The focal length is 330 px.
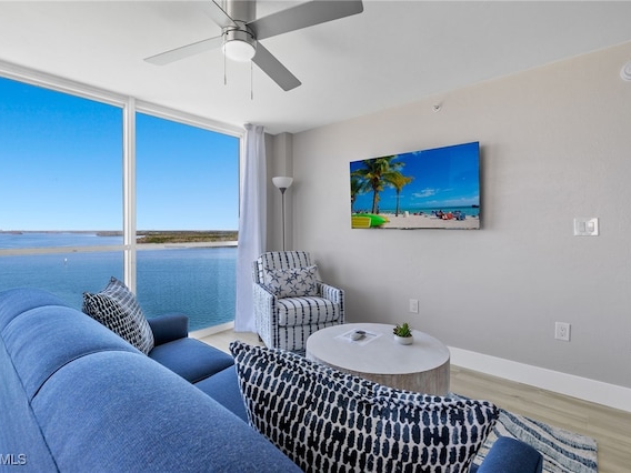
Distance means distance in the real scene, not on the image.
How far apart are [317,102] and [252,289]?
6.72 ft

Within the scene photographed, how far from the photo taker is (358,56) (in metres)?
2.29

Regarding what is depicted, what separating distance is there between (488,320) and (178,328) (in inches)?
95.3

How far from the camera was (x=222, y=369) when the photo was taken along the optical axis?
1.75 meters

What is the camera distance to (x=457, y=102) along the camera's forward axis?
9.58 feet

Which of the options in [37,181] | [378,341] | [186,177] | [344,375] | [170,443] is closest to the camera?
[170,443]

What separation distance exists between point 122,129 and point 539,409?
3.95 meters

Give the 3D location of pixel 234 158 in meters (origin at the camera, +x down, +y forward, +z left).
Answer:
(-0.97, 4.06, 1.00)

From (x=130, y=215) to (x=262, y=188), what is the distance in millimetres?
1473

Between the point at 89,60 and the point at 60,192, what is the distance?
1.11 m

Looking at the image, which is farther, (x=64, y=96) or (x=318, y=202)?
(x=318, y=202)

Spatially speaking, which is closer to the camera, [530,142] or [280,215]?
[530,142]

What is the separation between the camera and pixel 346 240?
3.71m

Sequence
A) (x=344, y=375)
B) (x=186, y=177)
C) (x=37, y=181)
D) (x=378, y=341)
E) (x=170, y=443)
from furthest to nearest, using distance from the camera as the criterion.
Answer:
(x=186, y=177) → (x=37, y=181) → (x=378, y=341) → (x=344, y=375) → (x=170, y=443)

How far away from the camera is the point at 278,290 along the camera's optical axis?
10.6 ft

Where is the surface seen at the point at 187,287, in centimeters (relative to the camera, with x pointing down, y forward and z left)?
(57, 369, 145)

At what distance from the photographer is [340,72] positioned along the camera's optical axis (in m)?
2.53

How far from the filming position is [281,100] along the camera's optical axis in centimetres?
307

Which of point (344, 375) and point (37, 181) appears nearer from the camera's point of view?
point (344, 375)

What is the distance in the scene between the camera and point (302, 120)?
3665 mm

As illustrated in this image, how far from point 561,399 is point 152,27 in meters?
3.61

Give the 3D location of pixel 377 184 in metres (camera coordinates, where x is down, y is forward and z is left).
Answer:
(-0.52, 3.34, -0.61)

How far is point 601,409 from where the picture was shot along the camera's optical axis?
2256 mm
